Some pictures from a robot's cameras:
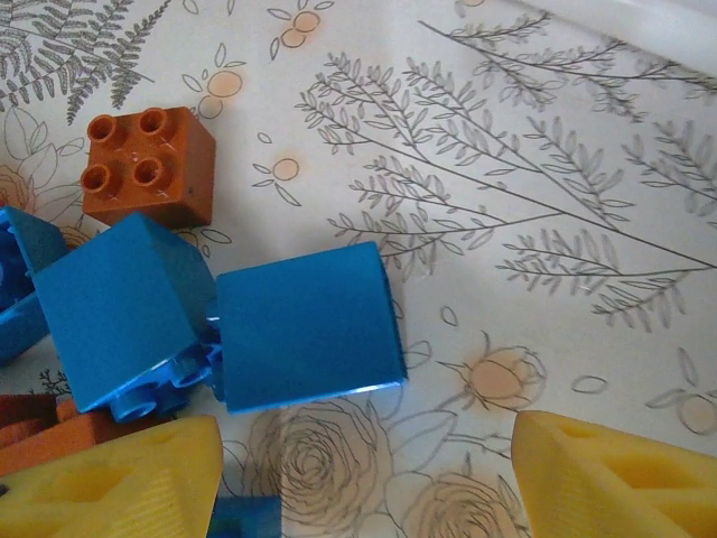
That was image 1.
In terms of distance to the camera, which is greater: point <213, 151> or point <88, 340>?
Point <213, 151> is deeper.
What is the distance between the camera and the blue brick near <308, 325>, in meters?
Roughly 0.095 m from the viewpoint.
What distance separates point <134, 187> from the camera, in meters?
It's about 0.125 m away.
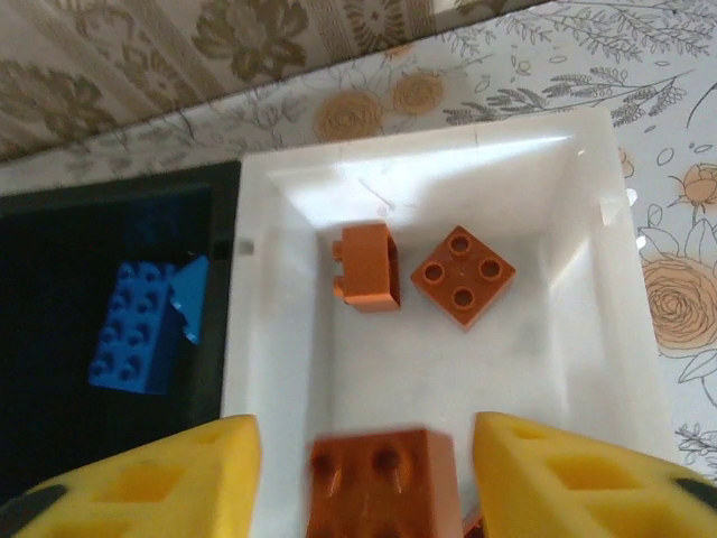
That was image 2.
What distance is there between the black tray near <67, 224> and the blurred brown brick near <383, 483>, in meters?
About 0.174 m, straight-line.
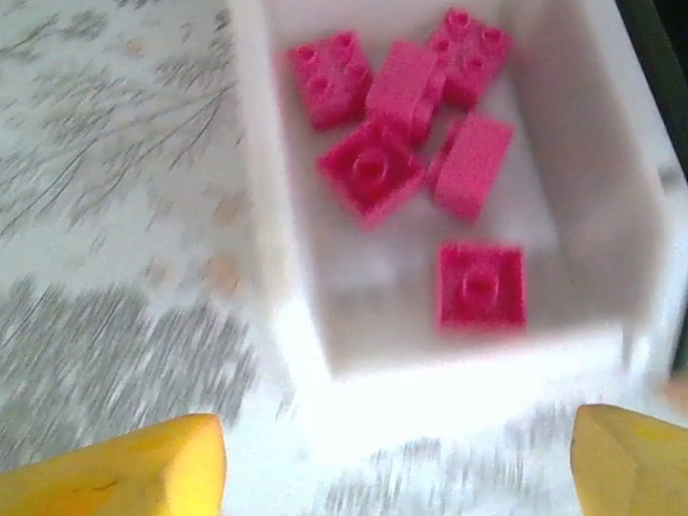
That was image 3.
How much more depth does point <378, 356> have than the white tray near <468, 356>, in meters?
0.044 m, approximately.
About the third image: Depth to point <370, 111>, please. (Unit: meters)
The depth is 0.214 m.
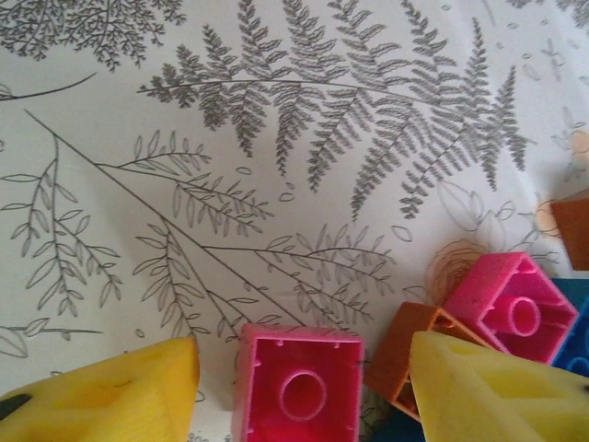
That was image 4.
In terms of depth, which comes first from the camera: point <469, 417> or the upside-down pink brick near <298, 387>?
Point <469, 417> is in front.
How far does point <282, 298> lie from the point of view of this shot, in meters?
0.119 m or so.
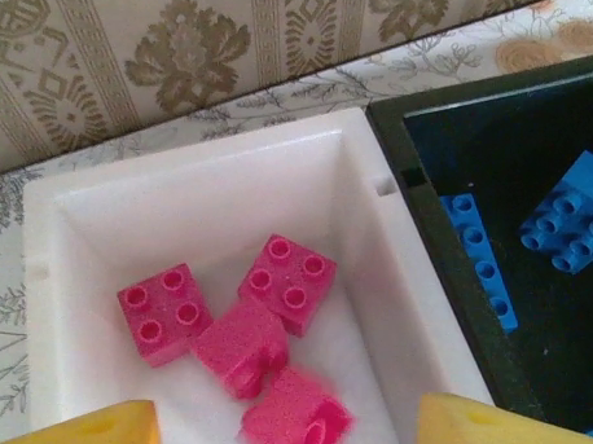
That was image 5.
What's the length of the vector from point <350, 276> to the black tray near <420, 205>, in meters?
0.060 m
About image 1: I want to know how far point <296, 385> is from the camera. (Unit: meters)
Close to 0.092 m.
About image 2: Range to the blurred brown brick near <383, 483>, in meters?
Roughly 0.089 m from the viewpoint.
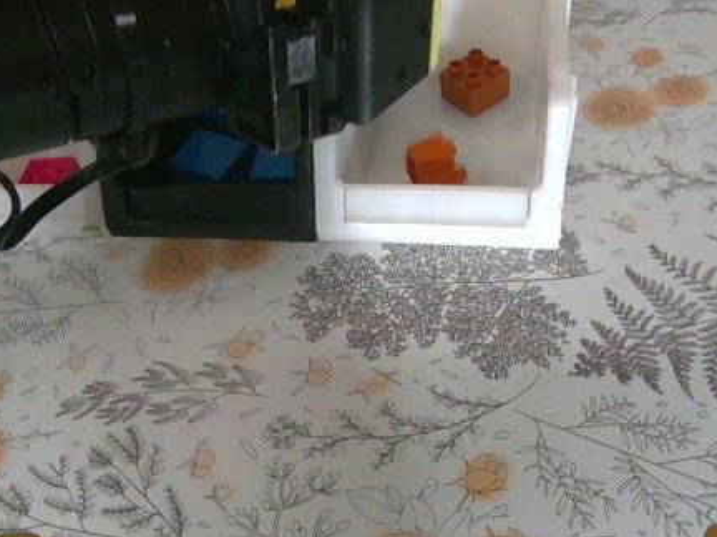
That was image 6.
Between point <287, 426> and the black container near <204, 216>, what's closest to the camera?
The nearer one is point <287, 426>.
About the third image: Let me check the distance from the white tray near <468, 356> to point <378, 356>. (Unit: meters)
That's roughly 0.052 m.
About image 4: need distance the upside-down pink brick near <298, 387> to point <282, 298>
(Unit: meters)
I get 0.029 m.
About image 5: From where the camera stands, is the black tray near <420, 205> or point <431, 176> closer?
The black tray near <420, 205> is closer to the camera.
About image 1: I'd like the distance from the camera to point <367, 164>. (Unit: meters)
0.138 m, roughly.
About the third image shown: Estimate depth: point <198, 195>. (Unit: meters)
About 0.242 m from the camera.
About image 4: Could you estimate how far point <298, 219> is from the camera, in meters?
It's about 0.124 m away.
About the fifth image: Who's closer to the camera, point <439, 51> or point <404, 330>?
Pretty sure it's point <404, 330>.
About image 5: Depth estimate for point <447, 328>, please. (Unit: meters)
It's about 0.144 m away.
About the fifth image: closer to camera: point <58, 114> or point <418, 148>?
Point <418, 148>, by the look of it.
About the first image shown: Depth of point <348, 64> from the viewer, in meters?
0.149 m from the camera.
